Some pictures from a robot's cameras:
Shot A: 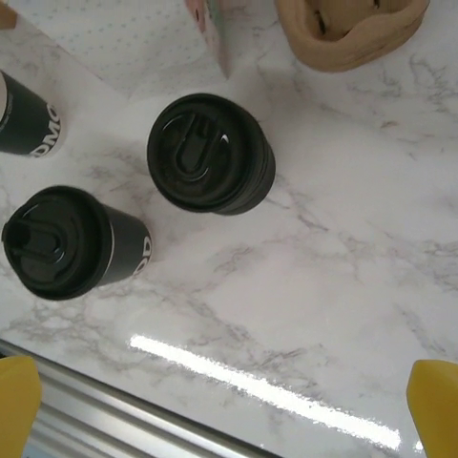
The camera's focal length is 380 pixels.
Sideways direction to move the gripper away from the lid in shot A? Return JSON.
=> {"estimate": "right"}
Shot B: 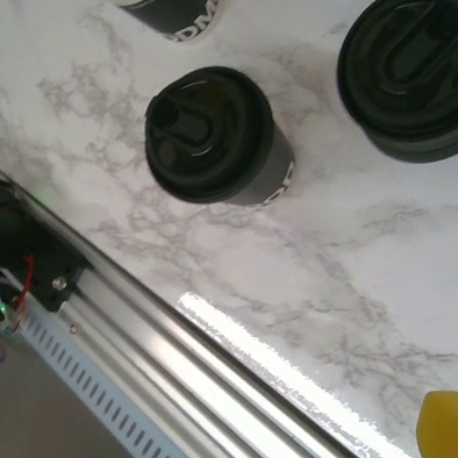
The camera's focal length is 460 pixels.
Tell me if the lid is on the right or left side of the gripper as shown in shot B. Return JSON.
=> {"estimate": "right"}
